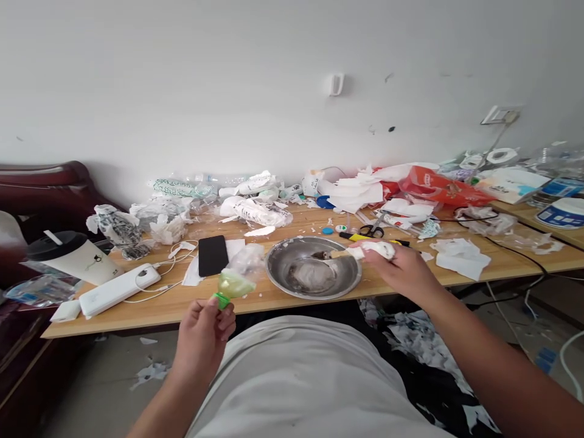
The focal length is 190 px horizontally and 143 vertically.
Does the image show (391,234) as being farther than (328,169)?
No

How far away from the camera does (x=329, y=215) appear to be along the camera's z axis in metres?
0.659

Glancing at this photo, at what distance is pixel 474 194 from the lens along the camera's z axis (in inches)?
26.08

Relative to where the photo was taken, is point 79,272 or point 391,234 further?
point 391,234

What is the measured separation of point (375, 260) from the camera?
0.286m

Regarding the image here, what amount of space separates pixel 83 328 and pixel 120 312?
0.062m

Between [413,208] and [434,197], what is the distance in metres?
0.065

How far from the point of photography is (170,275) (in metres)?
0.438

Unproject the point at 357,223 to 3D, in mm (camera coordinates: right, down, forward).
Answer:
(202, 18, 643)

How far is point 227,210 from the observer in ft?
1.709

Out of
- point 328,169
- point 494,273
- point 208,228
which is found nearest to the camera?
point 494,273

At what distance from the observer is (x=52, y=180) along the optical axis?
50.1cm

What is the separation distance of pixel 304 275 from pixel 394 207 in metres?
0.403

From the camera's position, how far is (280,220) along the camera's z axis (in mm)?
428

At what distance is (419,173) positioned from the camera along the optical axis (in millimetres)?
647

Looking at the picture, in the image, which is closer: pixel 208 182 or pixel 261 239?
pixel 261 239

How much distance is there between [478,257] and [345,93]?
688mm

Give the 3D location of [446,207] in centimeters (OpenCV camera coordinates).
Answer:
(49.4, -4.7, 69.5)

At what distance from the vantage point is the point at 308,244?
489 mm

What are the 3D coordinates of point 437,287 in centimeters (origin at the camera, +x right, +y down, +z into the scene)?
(18.6, 11.8, 27.7)

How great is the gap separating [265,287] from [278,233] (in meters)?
0.220

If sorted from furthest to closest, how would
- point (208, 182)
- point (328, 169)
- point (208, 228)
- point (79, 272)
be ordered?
point (328, 169) → point (208, 182) → point (208, 228) → point (79, 272)

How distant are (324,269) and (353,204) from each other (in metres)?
0.333
